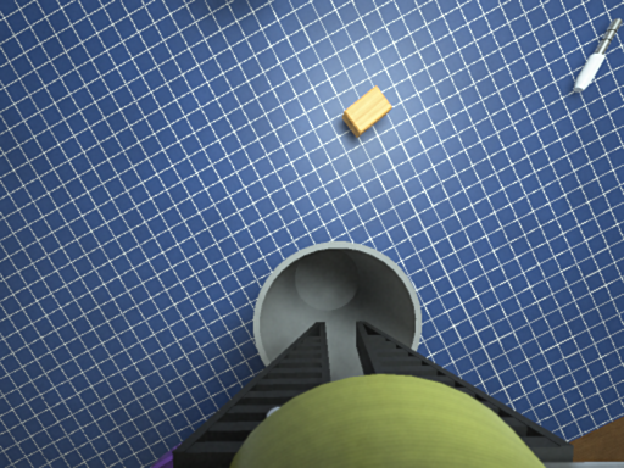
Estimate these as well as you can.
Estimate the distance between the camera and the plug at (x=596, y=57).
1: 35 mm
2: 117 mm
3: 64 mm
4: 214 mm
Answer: 4
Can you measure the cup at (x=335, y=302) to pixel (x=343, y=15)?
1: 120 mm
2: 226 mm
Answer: 2
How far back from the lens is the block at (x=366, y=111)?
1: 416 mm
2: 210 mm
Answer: 2
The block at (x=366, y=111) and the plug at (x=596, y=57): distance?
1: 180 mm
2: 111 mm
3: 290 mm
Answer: 1
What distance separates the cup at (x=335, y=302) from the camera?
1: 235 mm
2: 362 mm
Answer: 1
